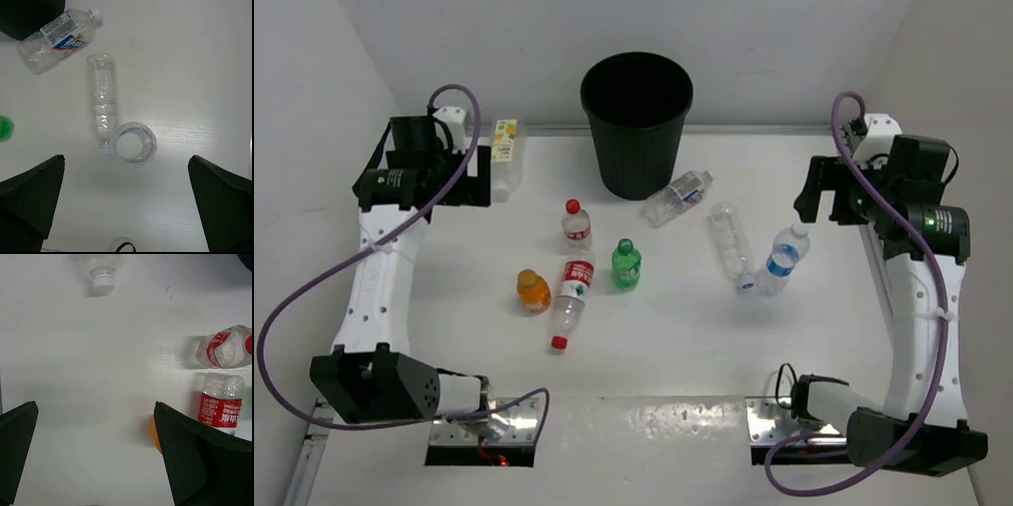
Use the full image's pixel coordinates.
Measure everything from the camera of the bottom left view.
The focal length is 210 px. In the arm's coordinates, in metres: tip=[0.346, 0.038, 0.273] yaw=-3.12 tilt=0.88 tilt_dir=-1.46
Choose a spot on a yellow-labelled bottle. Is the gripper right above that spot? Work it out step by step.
Yellow-labelled bottle: pixel (103, 277)
Going straight down, the gripper lands at: (113, 390)
Offset right in the picture: about -0.012 m
Offset up in the picture: about 0.198 m
Picture right, in the arm's axes = (cos(yaw), sin(yaw)) = (cos(-3.12), sin(-3.12)) = (-1.000, -0.022)
Picture up, in the arm's axes = (-sin(yaw), cos(yaw)) = (0.022, -1.000)
Move = offset right * picture right + offset up * picture up = -0.012 * (-1.000, -0.022) + 0.198 * (0.022, -1.000) = (0.016, -0.198) m
New position = tip + move = (0.346, 0.038) + (0.016, -0.198) = (0.362, -0.160) m
Length of the move = sqrt(0.016^2 + (-0.198)^2) = 0.199 m
Lined up (within 0.02 m)? 0.199 >= 0.02, so no
